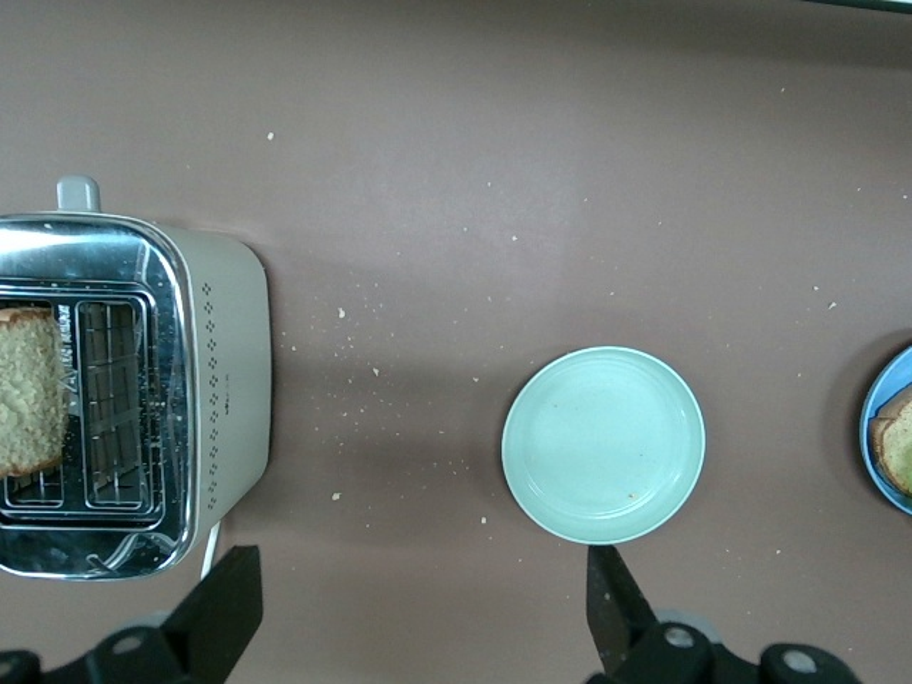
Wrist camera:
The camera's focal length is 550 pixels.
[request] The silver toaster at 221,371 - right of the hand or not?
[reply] No.
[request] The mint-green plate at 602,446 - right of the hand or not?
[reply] Yes.
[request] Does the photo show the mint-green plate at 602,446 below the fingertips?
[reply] No.
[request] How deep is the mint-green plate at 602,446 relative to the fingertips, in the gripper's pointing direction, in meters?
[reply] 0.384 m.
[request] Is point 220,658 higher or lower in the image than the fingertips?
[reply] Lower.
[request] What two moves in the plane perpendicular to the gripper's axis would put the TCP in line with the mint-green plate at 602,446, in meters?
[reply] 0.151 m to the right, then 0.070 m down.
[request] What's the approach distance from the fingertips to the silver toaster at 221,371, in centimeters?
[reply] 24.5 cm.
